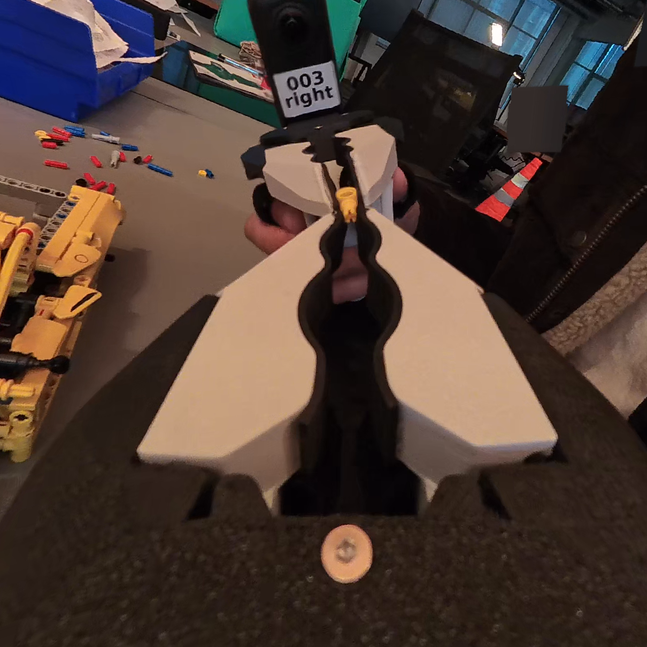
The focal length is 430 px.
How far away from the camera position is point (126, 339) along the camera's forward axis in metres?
0.268

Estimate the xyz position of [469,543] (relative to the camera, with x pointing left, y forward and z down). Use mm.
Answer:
(-18, 54, 25)

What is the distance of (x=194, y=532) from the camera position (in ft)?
0.189

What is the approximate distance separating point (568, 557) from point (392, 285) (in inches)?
2.33

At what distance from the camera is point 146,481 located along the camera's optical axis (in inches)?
2.64

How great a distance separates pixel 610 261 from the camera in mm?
255

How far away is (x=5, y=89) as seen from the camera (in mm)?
416

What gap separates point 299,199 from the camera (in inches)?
6.49

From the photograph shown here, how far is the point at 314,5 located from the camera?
22.1cm

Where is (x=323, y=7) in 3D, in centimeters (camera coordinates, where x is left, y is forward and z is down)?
(-0.1, 22.3, -18.3)

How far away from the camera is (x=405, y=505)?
226mm

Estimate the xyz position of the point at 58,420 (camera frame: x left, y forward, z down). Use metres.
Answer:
(0.120, 0.220, 0.041)

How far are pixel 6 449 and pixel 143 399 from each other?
15.5cm

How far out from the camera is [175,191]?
41.4cm

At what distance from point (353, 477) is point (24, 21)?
0.470 meters
